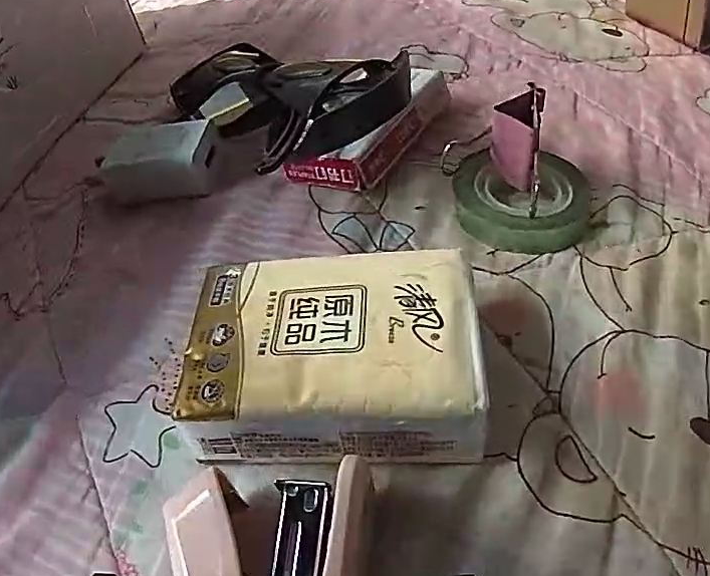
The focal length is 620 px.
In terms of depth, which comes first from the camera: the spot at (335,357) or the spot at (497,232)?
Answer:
The spot at (335,357)
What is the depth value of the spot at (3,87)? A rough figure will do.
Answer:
24cm
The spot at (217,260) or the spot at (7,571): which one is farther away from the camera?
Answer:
The spot at (217,260)
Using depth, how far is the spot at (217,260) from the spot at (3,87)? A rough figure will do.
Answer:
15cm
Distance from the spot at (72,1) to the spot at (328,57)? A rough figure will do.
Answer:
14cm
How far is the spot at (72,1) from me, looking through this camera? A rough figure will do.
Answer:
28cm
